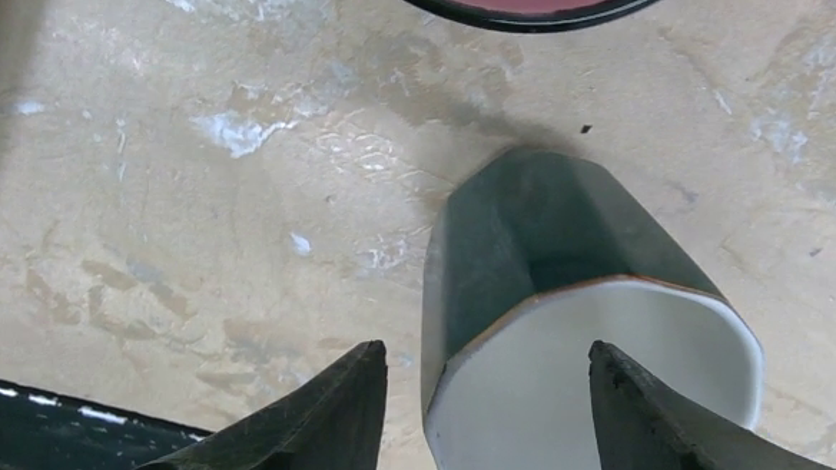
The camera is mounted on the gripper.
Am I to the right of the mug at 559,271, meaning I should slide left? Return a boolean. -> false
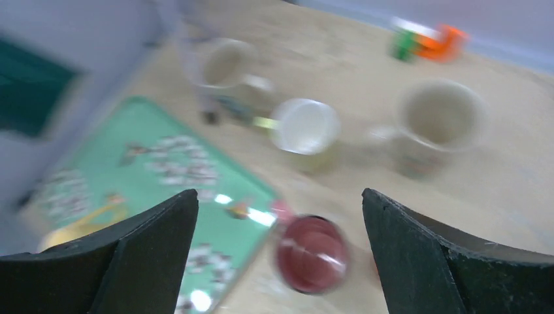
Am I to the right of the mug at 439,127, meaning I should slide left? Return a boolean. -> false
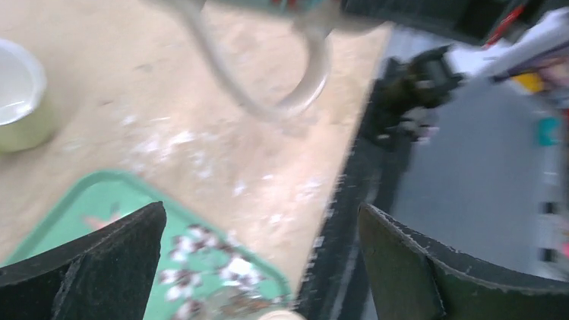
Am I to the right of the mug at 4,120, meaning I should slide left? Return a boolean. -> true
